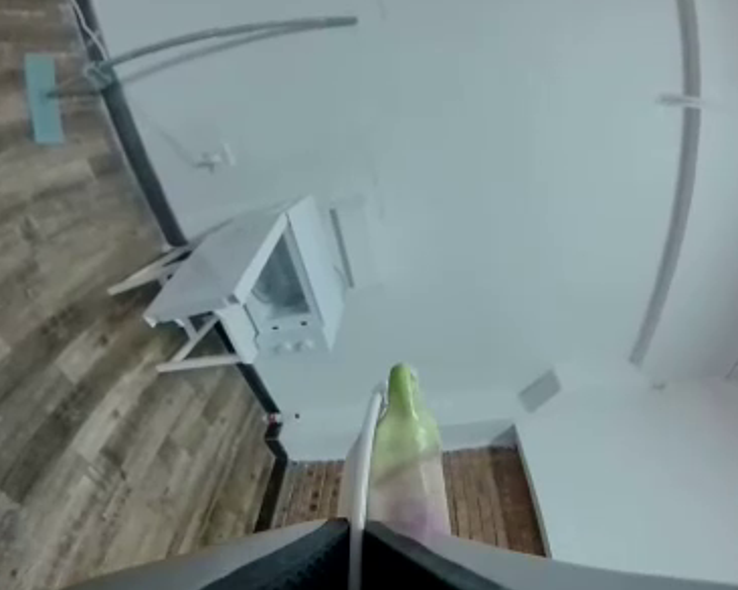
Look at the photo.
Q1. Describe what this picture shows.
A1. A tilted view of a room with pale walls and a wood-look floor shows a white appliance-like box on a small white stand, with an item with a green top close to the gripper.

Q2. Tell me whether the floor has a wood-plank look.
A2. Yes, the floor looks like it is made of wood planks.

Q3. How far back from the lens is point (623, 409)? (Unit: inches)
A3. 50.2

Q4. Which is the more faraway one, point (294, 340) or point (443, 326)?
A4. point (443, 326)

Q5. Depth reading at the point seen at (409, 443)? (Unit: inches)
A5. 4.1

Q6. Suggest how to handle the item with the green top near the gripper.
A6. Grip it gently around its middle.

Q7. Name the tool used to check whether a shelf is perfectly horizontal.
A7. A spirit level

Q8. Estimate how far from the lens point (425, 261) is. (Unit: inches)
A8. 46.3

